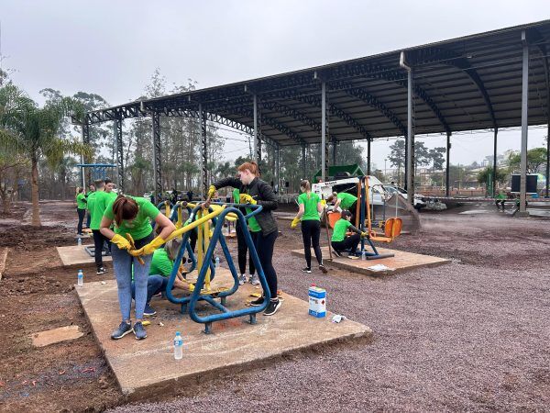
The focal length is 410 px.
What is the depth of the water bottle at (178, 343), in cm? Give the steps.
Edges: (178, 331), (178, 359)
True span ≈ 22.2 cm
Span in pixels = 359 - 331 = 28 px
Depth = focal length × true span / span in pixels = 410 × 22.2 / 28 = 325.1 cm
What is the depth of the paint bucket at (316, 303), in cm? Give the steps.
Edges: (317, 286), (317, 317)
True span ≈ 32.2 cm
Span in pixels = 317 - 286 = 31 px
Depth = focal length × true span / span in pixels = 410 × 32.2 / 31 = 425.9 cm
